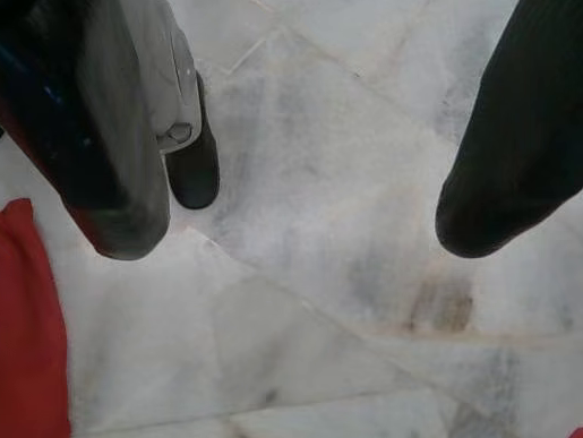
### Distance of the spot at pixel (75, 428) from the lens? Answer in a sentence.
I'd say 23.3 in.

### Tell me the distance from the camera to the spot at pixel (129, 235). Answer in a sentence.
That's 3.3 in.

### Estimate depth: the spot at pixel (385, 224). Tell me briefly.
Estimated at 25.7 in.

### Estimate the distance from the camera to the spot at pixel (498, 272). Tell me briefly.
Approximately 26.8 in.

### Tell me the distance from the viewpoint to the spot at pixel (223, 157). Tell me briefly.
24.5 in from the camera.

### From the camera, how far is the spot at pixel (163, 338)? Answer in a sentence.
Its depth is about 24.0 in.

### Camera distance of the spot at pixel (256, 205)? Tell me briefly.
Looks like 24.7 in.

